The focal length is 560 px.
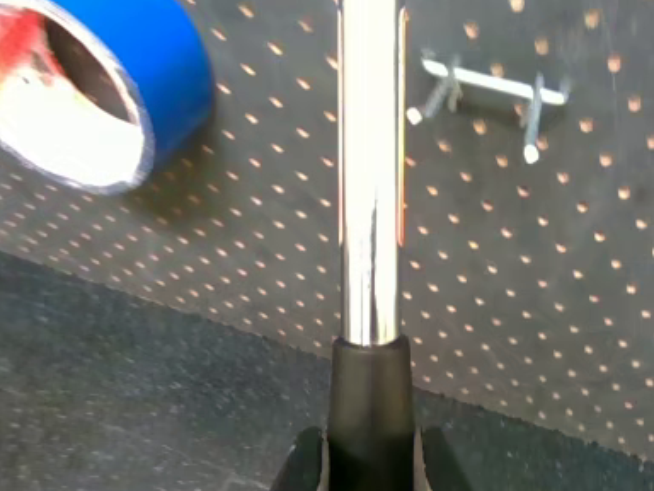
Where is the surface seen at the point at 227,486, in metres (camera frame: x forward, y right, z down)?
(0.335, -0.059, 0.145)

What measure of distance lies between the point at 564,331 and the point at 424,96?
15.0 centimetres

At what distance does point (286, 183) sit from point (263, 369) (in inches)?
6.01

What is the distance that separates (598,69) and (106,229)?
30.8 cm

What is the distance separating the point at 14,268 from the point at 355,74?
0.427 metres

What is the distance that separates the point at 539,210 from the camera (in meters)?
0.241

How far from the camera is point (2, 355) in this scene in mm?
392

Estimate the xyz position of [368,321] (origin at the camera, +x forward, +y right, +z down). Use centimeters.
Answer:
(8.8, 0.7, 1.2)

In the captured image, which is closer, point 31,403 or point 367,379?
point 367,379

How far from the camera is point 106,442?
35.4cm

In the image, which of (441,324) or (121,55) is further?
(441,324)

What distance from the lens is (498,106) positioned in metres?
0.215

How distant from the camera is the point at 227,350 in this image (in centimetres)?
39.4

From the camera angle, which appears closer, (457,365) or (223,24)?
(223,24)

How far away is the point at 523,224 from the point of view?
0.817 feet

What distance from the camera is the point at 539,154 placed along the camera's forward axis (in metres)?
0.222

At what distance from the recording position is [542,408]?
0.341m
